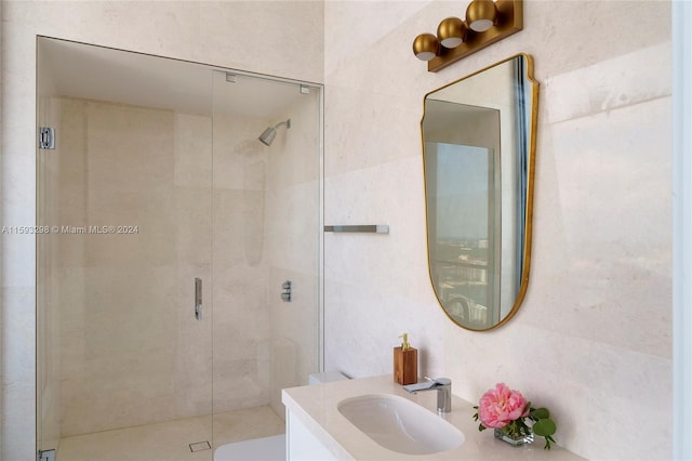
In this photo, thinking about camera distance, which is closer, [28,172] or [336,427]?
[336,427]

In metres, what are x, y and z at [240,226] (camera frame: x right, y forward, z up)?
(-0.56, 2.51, 0.02)

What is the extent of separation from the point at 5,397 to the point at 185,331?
0.84m

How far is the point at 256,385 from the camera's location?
8.34ft

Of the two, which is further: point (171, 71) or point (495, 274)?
point (171, 71)

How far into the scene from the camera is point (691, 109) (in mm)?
237

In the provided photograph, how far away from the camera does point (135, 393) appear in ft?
8.66

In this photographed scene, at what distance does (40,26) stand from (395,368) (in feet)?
6.91

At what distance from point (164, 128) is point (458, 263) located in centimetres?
184

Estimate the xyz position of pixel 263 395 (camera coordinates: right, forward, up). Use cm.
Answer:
(-45, 255, -90)

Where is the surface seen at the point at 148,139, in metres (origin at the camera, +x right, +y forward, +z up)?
(-1.07, 2.55, 0.50)

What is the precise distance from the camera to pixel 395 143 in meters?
1.98

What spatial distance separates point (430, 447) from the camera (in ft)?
4.75

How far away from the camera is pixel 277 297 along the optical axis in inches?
103

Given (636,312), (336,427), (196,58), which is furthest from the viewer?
(196,58)

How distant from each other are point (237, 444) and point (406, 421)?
1.32 m

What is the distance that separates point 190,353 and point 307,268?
790 millimetres

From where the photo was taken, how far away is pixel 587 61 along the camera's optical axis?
115cm

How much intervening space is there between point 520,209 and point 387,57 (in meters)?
1.06

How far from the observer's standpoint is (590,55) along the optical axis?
1.14m

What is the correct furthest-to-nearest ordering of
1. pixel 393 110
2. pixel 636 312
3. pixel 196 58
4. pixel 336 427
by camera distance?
1. pixel 196 58
2. pixel 393 110
3. pixel 336 427
4. pixel 636 312

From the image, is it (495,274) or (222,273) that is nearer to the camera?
(495,274)

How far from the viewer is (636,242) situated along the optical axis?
104 centimetres
